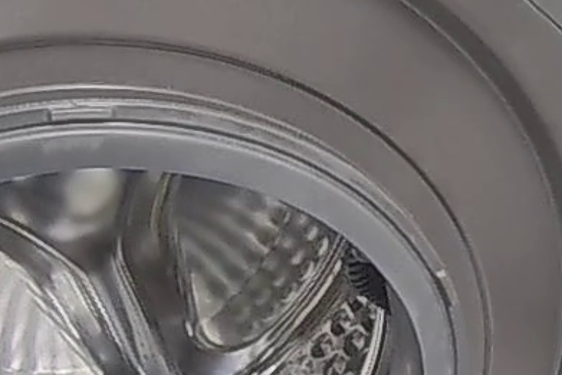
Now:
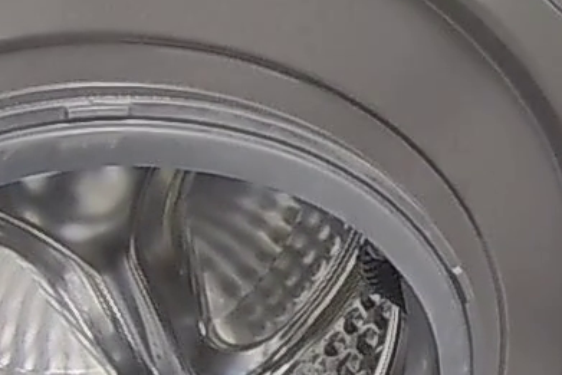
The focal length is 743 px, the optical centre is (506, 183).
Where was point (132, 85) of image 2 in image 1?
[117, 87]
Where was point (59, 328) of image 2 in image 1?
[46, 327]
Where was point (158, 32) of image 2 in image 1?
[144, 34]
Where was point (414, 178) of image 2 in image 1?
[399, 182]
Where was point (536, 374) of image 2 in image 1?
out of view
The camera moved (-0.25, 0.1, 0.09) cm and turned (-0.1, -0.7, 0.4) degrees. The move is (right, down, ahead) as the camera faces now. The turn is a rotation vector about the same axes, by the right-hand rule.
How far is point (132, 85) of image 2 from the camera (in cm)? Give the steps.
Match in image 1: (117, 87)
Lens distortion: too large to triangulate
Estimated depth ≈ 22.2 cm
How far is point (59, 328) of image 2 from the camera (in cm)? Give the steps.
Match in image 1: (46, 327)
Lens distortion: too large to triangulate
Estimated depth ≈ 52.8 cm
